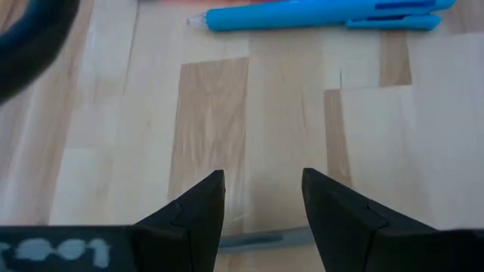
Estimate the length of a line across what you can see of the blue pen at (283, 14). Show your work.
Physical size ~ 13.9 cm
Opposite edges: (197, 15), (434, 14)
Size in pixels = sqrt((434 - 197)**2 + (15 - 14)**2) = 237 px
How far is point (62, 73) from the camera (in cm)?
19.0
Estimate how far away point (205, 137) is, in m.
0.147
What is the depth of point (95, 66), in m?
0.183
